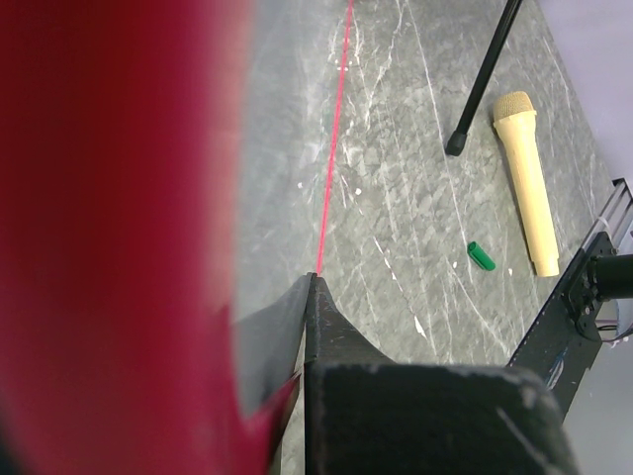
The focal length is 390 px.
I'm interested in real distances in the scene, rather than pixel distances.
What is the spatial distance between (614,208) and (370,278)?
615 mm

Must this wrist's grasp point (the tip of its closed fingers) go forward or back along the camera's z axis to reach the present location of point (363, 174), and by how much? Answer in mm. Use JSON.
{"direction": "forward", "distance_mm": 209}

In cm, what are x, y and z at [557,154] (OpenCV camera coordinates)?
(37.8, -13.2, 59.7)

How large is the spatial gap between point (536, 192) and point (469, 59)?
0.191m

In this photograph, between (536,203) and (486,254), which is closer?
(486,254)

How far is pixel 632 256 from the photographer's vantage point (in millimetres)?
544

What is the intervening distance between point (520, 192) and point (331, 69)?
0.293 meters

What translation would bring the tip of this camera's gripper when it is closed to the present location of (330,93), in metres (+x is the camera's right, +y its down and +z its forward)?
(0.020, -0.151, 0.203)

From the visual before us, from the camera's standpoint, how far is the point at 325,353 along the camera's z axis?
0.259 feet

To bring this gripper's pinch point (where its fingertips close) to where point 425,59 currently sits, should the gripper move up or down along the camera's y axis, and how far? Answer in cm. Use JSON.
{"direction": "up", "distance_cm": 22.6}

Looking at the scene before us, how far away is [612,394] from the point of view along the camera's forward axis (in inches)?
22.07

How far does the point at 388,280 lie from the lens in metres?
0.352

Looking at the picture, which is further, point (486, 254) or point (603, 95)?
point (603, 95)

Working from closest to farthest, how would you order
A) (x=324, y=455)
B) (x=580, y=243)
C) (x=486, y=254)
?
(x=324, y=455)
(x=486, y=254)
(x=580, y=243)

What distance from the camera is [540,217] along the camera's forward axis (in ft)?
1.566

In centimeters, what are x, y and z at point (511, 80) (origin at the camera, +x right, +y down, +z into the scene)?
(28.5, -23.1, 55.5)

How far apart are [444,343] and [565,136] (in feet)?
1.519

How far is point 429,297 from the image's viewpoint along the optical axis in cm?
37.9

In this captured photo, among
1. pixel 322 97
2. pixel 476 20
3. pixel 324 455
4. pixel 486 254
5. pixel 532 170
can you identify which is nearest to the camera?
pixel 324 455

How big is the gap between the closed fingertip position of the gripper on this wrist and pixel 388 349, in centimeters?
21.6

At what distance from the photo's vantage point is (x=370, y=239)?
349mm

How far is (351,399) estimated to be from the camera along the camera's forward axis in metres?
0.033

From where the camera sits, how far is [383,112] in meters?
0.388

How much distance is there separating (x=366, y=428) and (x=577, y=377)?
608 millimetres

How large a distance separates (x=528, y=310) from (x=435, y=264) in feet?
0.576

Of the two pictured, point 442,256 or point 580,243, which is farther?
point 580,243

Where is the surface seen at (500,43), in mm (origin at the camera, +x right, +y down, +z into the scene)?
(182, -192, 375)
